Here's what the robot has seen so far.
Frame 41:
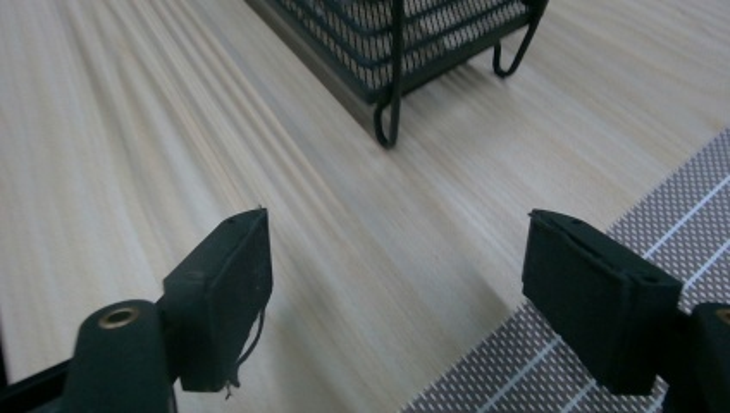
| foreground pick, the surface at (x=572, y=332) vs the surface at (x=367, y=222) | surface at (x=572, y=332) |
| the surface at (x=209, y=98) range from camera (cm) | 15.7 |
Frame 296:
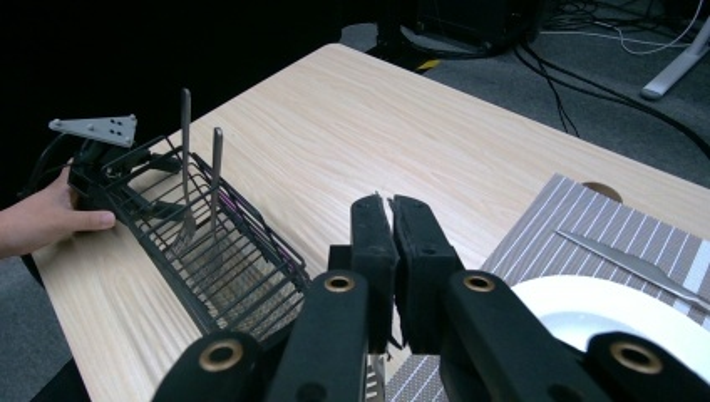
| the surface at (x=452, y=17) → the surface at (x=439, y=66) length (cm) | 23.3 |
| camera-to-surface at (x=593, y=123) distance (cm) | 139.1 |
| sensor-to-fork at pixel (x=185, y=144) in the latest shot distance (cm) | 34.3 |
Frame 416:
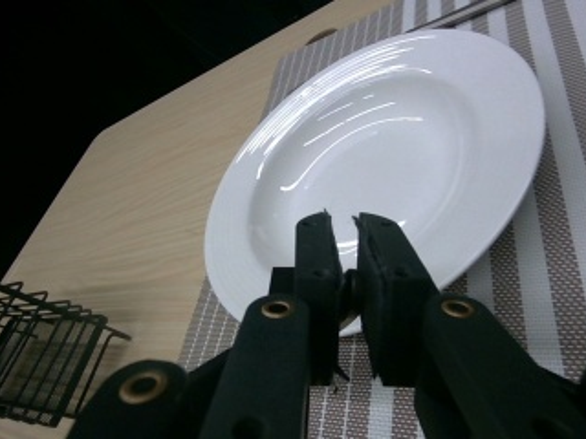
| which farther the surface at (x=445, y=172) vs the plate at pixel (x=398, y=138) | plate at pixel (x=398, y=138) |
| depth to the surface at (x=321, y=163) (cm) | 29.1 |
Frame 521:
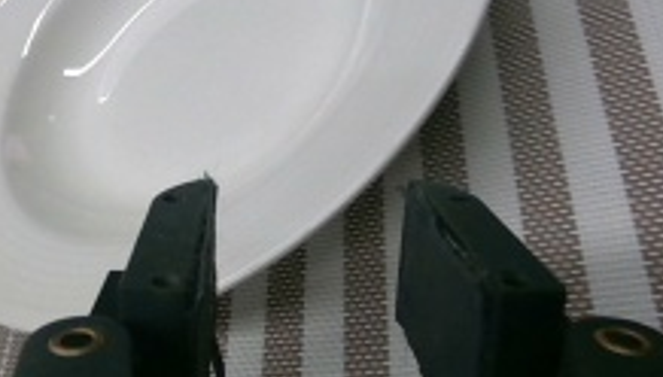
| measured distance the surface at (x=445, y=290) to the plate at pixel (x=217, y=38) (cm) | 18.0 |
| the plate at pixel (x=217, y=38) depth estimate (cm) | 24.1 |
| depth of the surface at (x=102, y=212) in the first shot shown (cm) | 13.1 |
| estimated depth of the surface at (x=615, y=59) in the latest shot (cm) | 17.6 |
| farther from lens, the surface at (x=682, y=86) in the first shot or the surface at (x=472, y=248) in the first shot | surface at (x=682, y=86) in the first shot |
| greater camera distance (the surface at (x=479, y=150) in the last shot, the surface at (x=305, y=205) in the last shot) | surface at (x=479, y=150) in the last shot |
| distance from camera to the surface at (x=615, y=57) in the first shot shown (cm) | 16.3 |
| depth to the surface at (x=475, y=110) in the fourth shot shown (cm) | 18.6 |
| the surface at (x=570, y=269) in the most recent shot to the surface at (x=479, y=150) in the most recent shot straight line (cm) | 4.0 |
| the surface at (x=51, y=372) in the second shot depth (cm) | 102.1 |
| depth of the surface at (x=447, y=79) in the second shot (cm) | 167.8 |
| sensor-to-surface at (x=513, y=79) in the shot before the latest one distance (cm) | 19.0 |
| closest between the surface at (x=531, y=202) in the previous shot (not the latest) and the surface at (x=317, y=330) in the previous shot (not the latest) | surface at (x=317, y=330) in the previous shot (not the latest) |
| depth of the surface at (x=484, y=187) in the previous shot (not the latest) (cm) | 17.3 |
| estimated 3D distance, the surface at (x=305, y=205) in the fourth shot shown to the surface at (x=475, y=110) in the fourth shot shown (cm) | 6.2 |
